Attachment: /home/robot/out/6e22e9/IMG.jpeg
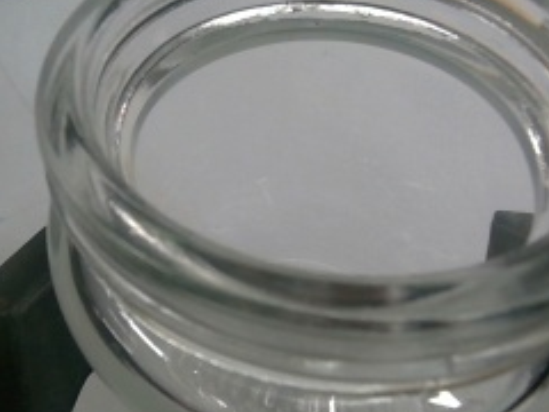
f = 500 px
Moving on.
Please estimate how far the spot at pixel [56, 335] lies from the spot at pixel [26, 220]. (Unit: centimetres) Roughly 19.7 cm.
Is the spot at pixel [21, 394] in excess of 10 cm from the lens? Nope.
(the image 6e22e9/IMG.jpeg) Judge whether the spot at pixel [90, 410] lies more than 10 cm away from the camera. Yep.
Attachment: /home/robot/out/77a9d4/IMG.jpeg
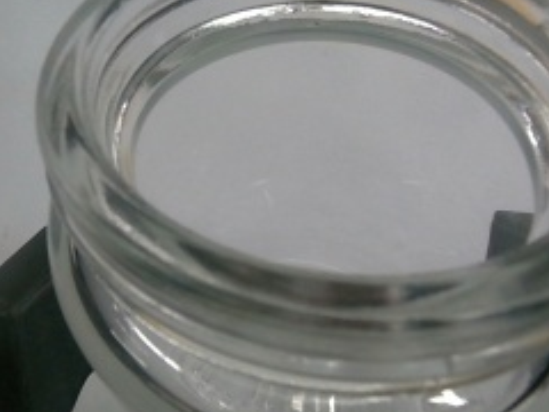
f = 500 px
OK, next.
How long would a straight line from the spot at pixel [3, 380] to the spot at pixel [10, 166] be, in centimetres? Roughly 20.3 cm.
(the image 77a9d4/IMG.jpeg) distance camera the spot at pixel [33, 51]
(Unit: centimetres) Roughly 30.4 cm.
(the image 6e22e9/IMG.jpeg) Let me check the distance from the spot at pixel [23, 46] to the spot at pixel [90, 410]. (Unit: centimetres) Roughly 27.6 cm.
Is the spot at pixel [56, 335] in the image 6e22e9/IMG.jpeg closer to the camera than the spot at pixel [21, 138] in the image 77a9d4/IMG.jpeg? Yep.
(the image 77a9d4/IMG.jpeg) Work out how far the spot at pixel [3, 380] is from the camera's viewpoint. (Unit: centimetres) Roughly 6.5 cm.
